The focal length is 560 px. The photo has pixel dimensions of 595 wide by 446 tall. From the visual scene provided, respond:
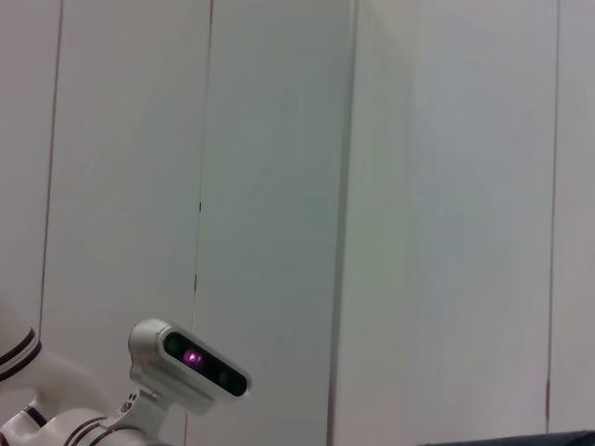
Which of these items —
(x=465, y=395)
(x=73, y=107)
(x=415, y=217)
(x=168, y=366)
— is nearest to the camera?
(x=168, y=366)

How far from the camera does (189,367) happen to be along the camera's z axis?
0.410 meters

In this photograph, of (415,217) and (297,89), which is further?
(297,89)

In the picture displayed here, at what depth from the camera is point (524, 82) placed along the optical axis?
78.1 centimetres

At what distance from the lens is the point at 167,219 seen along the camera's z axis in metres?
1.464

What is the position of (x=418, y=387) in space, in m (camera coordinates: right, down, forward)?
(0.211, 0.297, 1.033)

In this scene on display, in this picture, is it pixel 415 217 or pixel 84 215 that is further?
pixel 84 215

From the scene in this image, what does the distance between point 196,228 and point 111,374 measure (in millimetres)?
433

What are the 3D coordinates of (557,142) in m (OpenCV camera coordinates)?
(0.320, -0.104, 0.716)

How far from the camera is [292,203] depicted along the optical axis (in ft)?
4.938

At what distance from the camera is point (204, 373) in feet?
1.373

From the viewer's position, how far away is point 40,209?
56.00 inches

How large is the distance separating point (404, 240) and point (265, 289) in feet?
1.661

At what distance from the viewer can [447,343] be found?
0.944m

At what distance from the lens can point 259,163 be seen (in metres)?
1.494

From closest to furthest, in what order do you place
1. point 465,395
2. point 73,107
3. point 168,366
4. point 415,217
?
point 168,366, point 465,395, point 415,217, point 73,107

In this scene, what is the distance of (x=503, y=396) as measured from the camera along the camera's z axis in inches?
31.34

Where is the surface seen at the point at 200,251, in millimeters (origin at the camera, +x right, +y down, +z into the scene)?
(-271, 68, 1476)

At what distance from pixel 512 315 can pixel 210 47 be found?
1.052 metres

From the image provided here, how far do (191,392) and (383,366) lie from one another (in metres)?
0.831

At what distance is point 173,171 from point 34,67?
420 mm

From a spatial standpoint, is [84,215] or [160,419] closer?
[160,419]

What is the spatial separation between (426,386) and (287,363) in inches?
22.48
